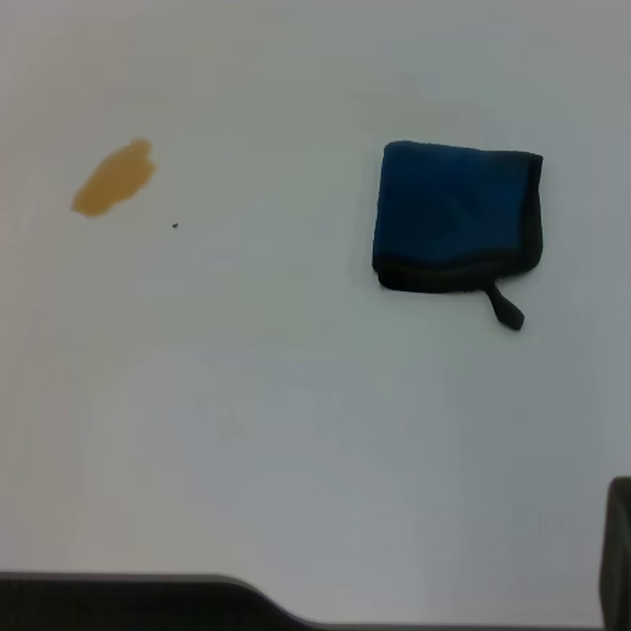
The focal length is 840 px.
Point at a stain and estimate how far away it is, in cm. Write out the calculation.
Location: (126, 169)
Endpoints: (83, 213), (151, 145)
Span in the image = √((151 − 83)² + (213 − 145)²) = 96 px
Physical span ≈ 7.5 cm
Distance from the camera = focal length × physical span ÷ span in the image = 840 × 7.5 ÷ 96 = 65.6 cm
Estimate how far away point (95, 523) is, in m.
0.491
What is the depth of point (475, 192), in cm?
59.2
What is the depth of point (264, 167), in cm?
63.0
